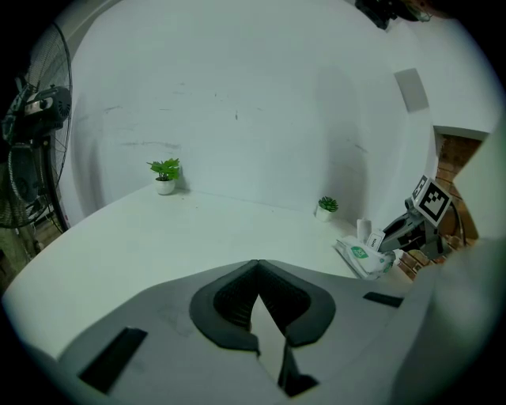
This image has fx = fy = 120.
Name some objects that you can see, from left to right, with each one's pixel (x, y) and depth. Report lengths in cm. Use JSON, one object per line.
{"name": "green potted plant", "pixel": [168, 172], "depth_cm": 27.2}
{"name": "green potted plant", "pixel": [327, 206], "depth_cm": 35.4}

